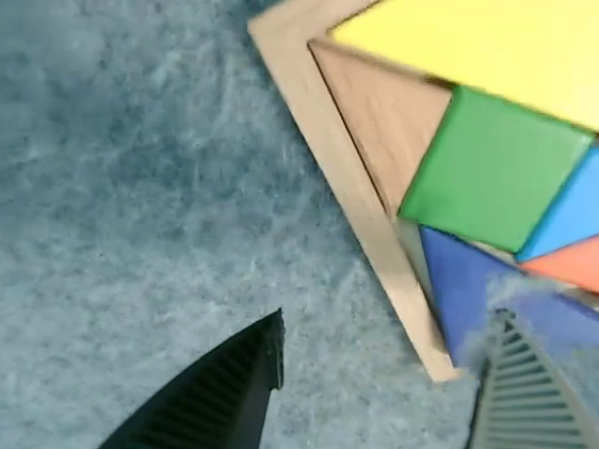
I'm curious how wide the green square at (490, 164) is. Around 1.3 inches
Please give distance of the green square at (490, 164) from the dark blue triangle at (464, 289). Around 1.3 inches
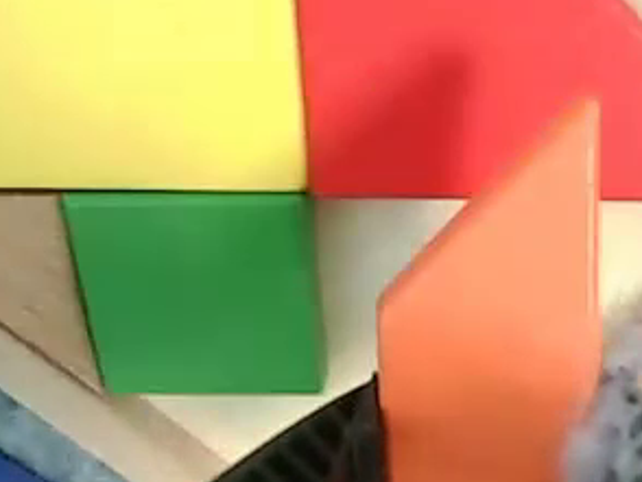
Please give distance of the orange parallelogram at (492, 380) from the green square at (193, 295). Around 2.2 inches
